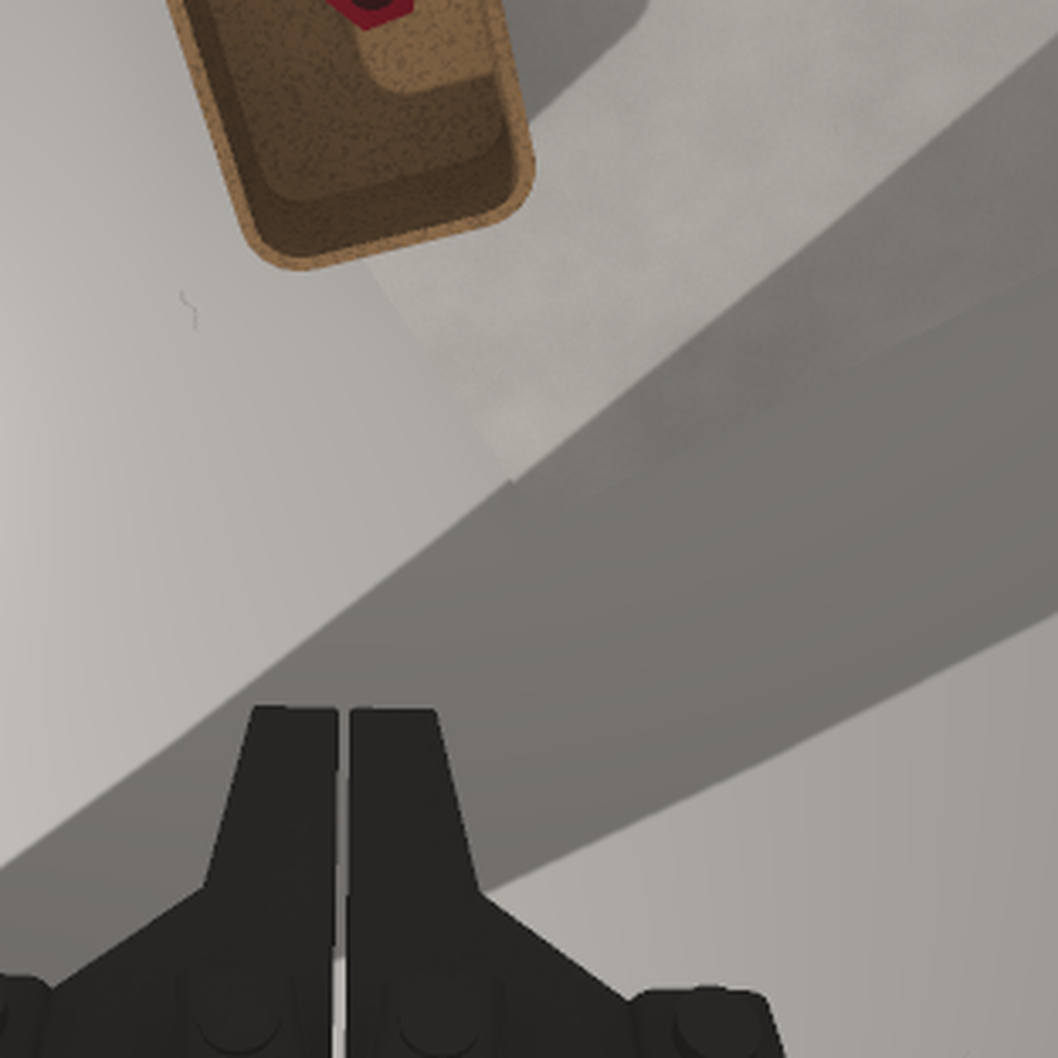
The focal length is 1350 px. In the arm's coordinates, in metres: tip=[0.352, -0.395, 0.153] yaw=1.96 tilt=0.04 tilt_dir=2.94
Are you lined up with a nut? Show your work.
Nut: pixel (384, 5)
Spot straight below the gripper: (332, 12)
Offset right in the image: about 0.011 m
Offset up in the image: about 0.004 m
Image right, in the arm's axes = (cos(yaw), sin(yaw)) = (cos(1.96), sin(1.96)) = (-0.379, 0.925)
Image up, in the arm's axes = (-sin(yaw), cos(yaw)) = (-0.925, -0.379)
Move = offset right * image right + offset up * image up = 0.011 * (-0.379, 0.925) + 0.004 * (-0.925, -0.379) = (-0.008, 0.009) m
Target = tip + move = (0.352, -0.395) + (-0.008, 0.009) = (0.344, -0.386) m
Distance to move = sqrt((-0.008)^2 + 0.009^2) = 0.012 m
Lined up (within 0.02 m)? 0.012 < 0.02, so yes
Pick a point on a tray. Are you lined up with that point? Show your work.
Tray: pixel (262, 25)
Spot straight below the gripper: (332, 12)
Offset right in the image: about -0.016 m
Offset up in the image: about -0.003 m
Image right, in the arm's axes = (cos(yaw), sin(yaw)) = (cos(1.96), sin(1.96)) = (-0.379, 0.925)
Image up, in the arm's axes = (-sin(yaw), cos(yaw)) = (-0.925, -0.379)
Move = offset right * image right + offset up * image up = -0.016 * (-0.379, 0.925) + (-0.003) * (-0.925, -0.379) = (0.009, -0.014) m
Target = tip + move = (0.352, -0.395) + (0.009, -0.014) = (0.361, -0.409) m
Distance to move = sqrt(0.009^2 + (-0.014)^2) = 0.017 m
Lined up (within 0.02 m)? 0.017 < 0.02, so yes
